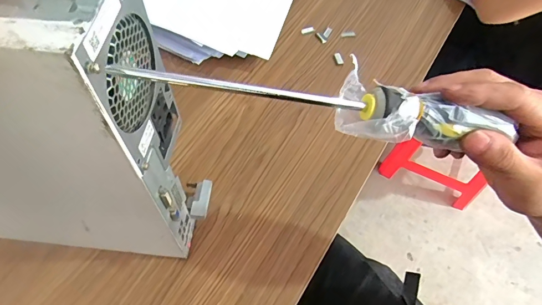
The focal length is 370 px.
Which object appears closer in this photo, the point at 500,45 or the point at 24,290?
the point at 24,290

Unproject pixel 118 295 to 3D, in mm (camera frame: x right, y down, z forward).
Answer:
(-172, 162, 416)

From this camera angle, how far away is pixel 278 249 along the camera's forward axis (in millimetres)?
447

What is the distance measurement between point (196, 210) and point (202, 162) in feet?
0.30

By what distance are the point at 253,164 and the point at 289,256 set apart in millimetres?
134

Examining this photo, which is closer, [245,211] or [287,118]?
[245,211]

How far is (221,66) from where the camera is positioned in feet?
1.88

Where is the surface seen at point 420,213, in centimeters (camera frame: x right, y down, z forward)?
(49.9, 20.2, 122.4)

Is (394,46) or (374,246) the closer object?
(394,46)

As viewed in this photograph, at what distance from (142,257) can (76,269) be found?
0.08 metres

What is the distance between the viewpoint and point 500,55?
2.632 ft

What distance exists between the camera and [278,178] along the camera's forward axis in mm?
496

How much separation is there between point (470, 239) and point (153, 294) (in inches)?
43.95

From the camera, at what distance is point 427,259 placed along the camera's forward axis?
1153 mm

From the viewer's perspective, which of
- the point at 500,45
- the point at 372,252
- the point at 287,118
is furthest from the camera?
the point at 372,252

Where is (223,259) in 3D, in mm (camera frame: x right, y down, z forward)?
(-57, 128, 437)

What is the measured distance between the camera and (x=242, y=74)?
0.57m

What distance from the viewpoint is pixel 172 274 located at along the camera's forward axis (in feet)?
1.40

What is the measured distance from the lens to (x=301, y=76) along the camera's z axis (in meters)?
0.57

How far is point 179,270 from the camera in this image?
429 mm

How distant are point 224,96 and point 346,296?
13.99 inches

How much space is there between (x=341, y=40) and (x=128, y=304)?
0.50 m

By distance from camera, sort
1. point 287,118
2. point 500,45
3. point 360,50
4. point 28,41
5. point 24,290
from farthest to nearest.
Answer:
1. point 500,45
2. point 360,50
3. point 287,118
4. point 24,290
5. point 28,41
